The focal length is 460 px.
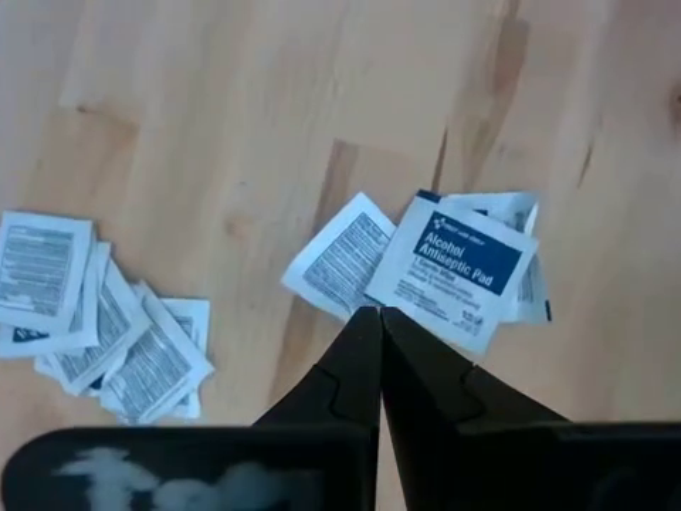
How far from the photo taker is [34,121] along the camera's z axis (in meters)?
0.214

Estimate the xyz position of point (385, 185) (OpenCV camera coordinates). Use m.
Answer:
(0.018, -0.029, 0.190)

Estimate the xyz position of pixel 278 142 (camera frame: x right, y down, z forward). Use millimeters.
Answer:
(-26, -48, 197)

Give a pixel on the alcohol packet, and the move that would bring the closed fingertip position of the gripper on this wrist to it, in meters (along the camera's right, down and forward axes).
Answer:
(461, 270), offset (0.036, -0.013, 0.071)

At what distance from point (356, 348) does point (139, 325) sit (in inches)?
5.49

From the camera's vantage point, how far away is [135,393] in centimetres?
19.7

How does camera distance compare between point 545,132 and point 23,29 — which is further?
point 23,29

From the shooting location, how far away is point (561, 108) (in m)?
0.181

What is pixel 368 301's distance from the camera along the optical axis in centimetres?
18.5

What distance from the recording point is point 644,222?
175mm

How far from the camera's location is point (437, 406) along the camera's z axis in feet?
0.206

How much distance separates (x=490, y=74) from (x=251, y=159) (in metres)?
0.104

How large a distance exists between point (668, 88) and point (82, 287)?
25.2cm

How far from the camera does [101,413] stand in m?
0.203

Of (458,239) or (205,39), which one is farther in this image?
(205,39)

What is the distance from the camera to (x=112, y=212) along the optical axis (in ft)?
0.677

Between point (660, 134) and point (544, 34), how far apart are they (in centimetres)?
5.9

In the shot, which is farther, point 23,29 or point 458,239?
point 23,29
